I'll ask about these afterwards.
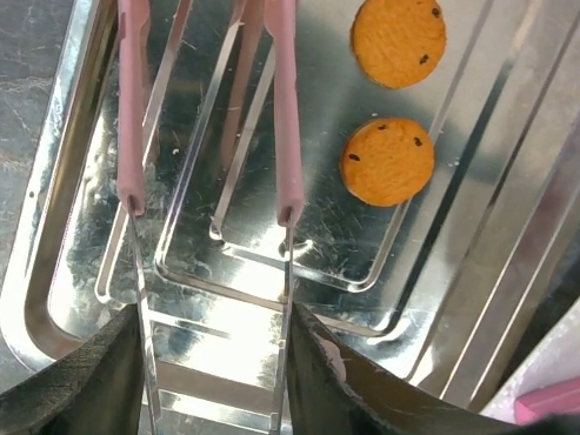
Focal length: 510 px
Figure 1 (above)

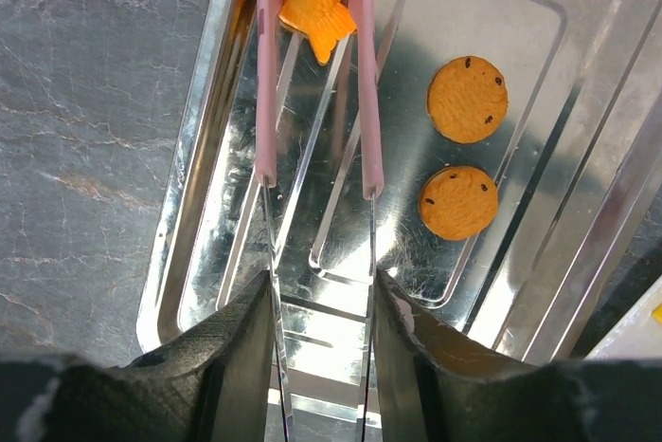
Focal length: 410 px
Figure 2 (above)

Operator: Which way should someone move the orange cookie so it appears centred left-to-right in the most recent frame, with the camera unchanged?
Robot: left
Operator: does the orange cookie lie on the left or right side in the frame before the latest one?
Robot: right
